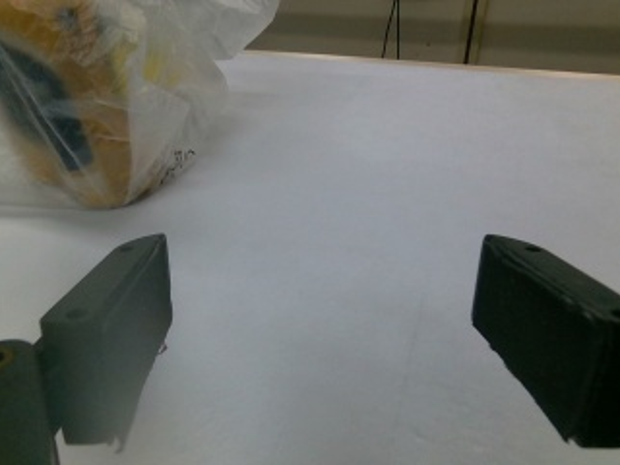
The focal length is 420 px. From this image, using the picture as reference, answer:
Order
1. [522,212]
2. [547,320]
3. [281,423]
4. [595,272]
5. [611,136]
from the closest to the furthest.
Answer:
[547,320], [281,423], [595,272], [522,212], [611,136]

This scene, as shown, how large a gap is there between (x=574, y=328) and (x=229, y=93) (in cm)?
38.2

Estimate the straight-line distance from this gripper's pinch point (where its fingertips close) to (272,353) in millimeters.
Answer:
79

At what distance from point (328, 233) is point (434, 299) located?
0.068 meters

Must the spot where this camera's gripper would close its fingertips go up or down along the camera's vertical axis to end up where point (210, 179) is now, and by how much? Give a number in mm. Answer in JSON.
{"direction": "up", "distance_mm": 43}

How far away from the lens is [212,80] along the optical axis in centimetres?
29.0

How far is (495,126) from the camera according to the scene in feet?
1.030

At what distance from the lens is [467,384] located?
160mm

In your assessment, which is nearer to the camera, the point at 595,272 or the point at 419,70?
the point at 595,272

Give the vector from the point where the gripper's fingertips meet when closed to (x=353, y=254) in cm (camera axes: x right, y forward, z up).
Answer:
(2.0, 10.5, -0.5)

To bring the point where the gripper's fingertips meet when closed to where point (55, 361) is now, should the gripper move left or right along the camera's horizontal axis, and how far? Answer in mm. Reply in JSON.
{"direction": "left", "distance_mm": 41}

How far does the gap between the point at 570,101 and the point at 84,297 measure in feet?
1.251

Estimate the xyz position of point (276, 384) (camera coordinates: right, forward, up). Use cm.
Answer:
(-1.3, 16.5, -6.0)

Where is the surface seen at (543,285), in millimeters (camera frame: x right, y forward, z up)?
(42, 78, -10)

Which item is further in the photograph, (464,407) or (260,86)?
(260,86)

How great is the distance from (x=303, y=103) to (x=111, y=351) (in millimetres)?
335

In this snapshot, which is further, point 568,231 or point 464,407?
point 568,231

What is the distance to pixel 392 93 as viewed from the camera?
0.372m

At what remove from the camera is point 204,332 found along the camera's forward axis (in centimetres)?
18.6

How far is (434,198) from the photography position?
0.824 ft

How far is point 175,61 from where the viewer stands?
0.823 feet

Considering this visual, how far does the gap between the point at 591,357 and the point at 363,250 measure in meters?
0.153

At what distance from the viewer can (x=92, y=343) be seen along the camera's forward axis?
0.203ft

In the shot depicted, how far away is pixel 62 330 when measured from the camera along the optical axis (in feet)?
0.200

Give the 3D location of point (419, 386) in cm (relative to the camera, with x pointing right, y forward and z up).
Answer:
(4.1, 16.1, -5.8)

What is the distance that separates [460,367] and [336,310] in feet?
0.181

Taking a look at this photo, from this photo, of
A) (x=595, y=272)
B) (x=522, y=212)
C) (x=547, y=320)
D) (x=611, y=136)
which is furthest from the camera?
(x=611, y=136)
